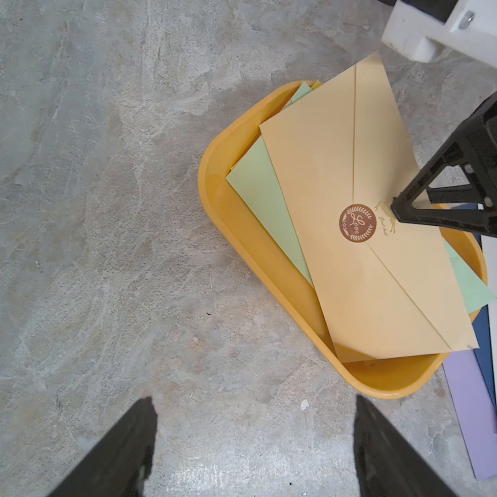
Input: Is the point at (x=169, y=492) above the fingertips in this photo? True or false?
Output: False.
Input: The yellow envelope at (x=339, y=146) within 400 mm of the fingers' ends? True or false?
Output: True.
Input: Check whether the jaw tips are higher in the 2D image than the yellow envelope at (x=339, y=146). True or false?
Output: False.
